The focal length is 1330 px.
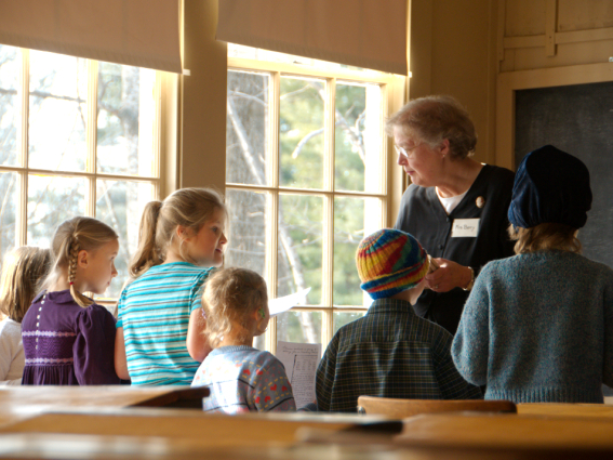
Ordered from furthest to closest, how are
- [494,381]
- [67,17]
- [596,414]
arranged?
[67,17] → [494,381] → [596,414]

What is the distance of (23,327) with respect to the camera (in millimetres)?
4330

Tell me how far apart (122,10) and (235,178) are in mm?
1302

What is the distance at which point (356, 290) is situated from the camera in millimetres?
7209

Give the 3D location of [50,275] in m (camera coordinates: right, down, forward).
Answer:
(-0.88, 0.16, 4.54)

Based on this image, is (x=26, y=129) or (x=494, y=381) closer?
(x=494, y=381)

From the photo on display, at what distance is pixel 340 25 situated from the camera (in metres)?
6.72

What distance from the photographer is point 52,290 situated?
176 inches

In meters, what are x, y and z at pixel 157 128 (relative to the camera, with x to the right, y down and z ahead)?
(-0.68, -0.47, 6.10)

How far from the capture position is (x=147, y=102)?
610 centimetres

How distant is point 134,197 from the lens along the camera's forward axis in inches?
238

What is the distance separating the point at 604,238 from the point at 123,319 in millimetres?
3886

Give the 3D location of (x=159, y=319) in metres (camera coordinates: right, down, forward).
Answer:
(-0.43, 0.26, 3.92)

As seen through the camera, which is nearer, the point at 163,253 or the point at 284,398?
the point at 284,398

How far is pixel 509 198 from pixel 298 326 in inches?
98.3

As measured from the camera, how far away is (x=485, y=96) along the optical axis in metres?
7.95

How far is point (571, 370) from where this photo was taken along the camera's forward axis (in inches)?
113

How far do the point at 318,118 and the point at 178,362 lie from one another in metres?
3.40

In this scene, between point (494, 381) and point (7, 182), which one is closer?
point (494, 381)

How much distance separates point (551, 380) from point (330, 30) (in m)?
4.03

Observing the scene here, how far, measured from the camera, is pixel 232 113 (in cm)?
656

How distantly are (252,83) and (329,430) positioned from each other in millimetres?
5949

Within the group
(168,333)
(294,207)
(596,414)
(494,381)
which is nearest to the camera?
(596,414)
